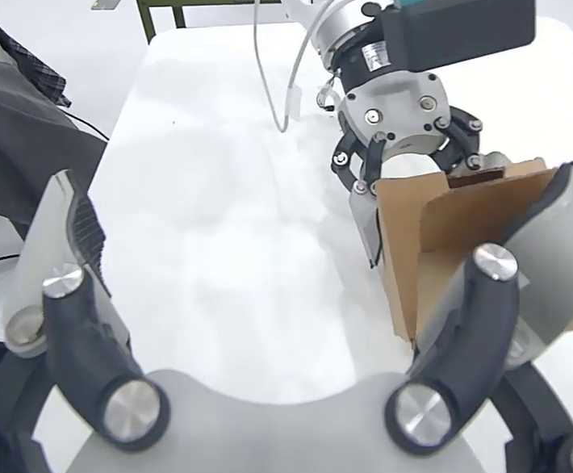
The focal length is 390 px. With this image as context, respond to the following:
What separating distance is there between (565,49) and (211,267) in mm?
518

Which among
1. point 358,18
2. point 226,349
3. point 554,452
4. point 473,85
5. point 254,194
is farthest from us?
point 473,85

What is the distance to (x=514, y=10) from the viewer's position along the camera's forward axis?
0.156m

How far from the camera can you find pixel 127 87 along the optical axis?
128.7 cm

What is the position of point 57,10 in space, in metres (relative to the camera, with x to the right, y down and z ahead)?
(-1.069, -1.015, 1.571)

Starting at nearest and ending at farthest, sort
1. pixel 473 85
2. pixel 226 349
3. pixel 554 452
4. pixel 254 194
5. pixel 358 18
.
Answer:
pixel 554 452 < pixel 358 18 < pixel 226 349 < pixel 254 194 < pixel 473 85

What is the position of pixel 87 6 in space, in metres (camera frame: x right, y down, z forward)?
(-0.936, -1.034, 1.580)

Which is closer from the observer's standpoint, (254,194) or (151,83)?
(254,194)

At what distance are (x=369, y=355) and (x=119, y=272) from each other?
20.8 centimetres

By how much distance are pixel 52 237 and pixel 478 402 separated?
96mm

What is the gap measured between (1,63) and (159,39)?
0.249 meters

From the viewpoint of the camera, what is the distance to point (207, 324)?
0.310 meters

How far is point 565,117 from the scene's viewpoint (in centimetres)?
39.3

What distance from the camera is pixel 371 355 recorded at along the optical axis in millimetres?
294

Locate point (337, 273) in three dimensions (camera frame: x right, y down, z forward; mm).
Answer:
(38, 29, 324)

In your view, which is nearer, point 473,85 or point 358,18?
point 358,18

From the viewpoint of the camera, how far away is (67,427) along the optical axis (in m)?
0.282

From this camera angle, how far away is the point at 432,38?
0.164m

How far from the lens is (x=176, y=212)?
1.183ft

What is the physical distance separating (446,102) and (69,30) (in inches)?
70.71

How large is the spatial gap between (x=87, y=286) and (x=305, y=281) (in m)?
0.246

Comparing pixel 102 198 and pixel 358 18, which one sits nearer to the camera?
pixel 358 18

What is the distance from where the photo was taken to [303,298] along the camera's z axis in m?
0.316
